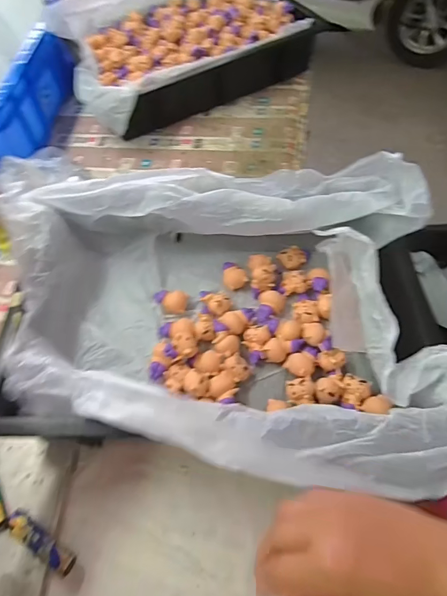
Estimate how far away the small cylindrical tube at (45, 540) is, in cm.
38.7
